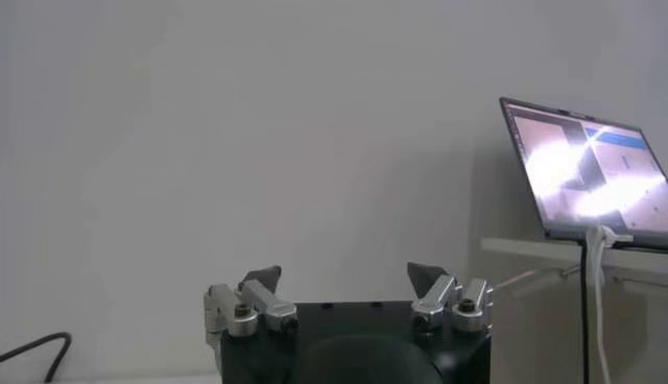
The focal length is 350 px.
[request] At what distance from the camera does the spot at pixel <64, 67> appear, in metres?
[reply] Looks like 0.463 metres.
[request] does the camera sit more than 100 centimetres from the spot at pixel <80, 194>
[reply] No.
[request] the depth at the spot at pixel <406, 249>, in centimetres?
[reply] The camera is 59.2 centimetres from the spot at pixel <406, 249>.
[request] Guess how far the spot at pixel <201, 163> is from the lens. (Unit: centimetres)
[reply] Its depth is about 50.8 centimetres.
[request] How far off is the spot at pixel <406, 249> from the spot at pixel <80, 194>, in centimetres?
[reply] About 49.6 centimetres.
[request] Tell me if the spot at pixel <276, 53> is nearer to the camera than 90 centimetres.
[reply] Yes.
